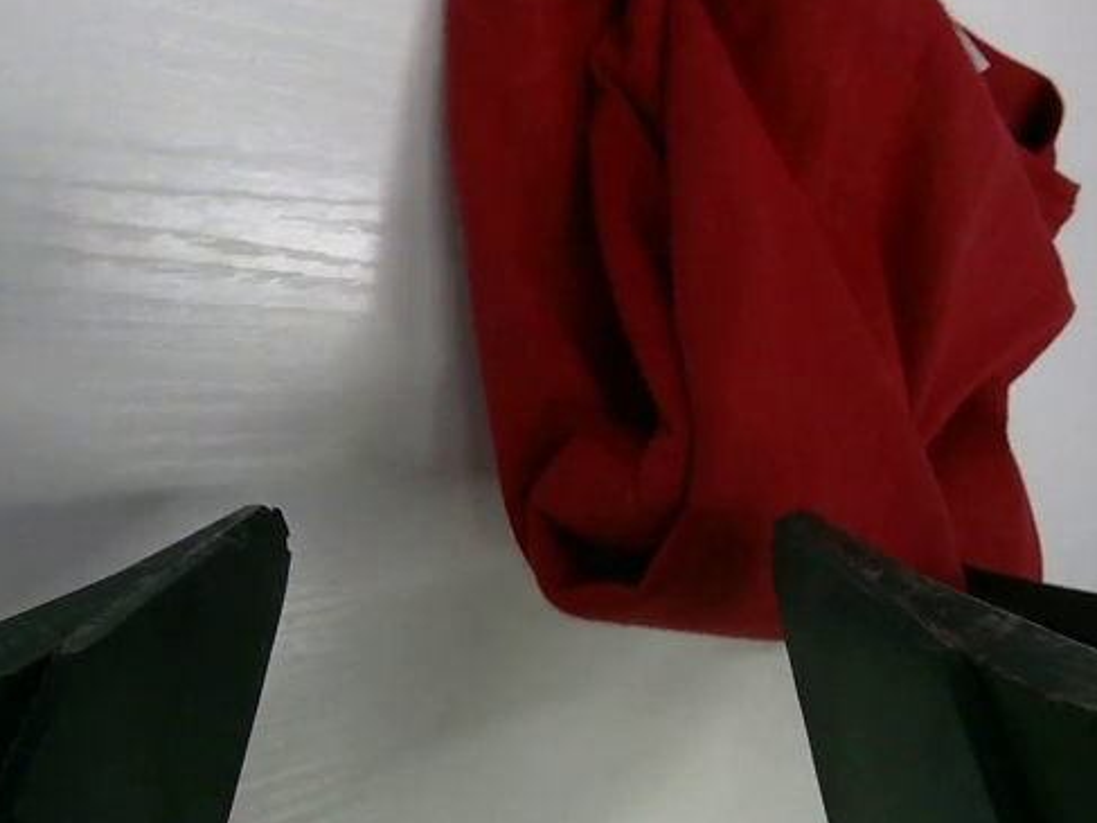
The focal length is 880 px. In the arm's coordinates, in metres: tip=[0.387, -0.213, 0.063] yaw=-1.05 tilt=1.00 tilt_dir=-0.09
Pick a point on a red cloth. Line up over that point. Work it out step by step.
Red cloth: at (755, 208)
Where the gripper would land: (380, 480)
Gap right in the image ≈ 0.061 m
Gap up in the image ≈ 0.056 m
Image right, in the arm's axes = (cos(yaw), sin(yaw)) = (cos(-1.05), sin(-1.05)) = (0.498, -0.867)
Image up, in the arm's axes = (-sin(yaw), cos(yaw)) = (0.867, 0.498)
Move = gap right · image right + gap up · image up = 0.061 · (0.498, -0.867) + 0.056 · (0.867, 0.498) = (0.079, -0.025) m
New position = tip + move = (0.387, -0.213) + (0.079, -0.025) = (0.466, -0.238) m
Distance to move = √(0.079² + (-0.025)²) = 0.083 m
Lined up to begin with (within 0.02 m)? 0.083 ≥ 0.02, so no
